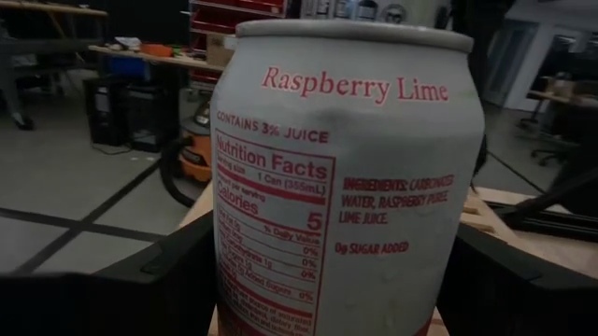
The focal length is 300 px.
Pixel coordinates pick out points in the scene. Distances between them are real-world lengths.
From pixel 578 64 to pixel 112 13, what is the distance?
6265 mm

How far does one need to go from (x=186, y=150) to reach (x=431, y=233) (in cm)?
216.2

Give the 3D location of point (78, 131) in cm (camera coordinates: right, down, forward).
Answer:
(-199.4, -35.7, 267.7)

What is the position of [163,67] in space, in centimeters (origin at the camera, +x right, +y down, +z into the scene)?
(-117.7, -88.3, 256.6)

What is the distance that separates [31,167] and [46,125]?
0.862 metres

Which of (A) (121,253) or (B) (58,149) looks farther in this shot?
(B) (58,149)

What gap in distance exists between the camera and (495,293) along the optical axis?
2.66 inches

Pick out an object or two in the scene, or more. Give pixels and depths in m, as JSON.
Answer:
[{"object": "white-and-red Spindrift can", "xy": [341, 177], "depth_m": 0.060}]

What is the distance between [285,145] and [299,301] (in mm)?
38

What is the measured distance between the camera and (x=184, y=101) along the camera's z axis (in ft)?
11.985

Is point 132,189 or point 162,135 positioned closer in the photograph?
point 132,189

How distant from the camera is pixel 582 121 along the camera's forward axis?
3.563 m

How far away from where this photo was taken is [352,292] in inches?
2.72

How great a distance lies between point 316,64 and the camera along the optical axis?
5.9 centimetres

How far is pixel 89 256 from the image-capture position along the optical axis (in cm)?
141.9

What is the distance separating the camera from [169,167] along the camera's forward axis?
1957 mm

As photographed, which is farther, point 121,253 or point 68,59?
point 68,59

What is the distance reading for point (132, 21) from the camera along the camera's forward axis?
3.271 meters
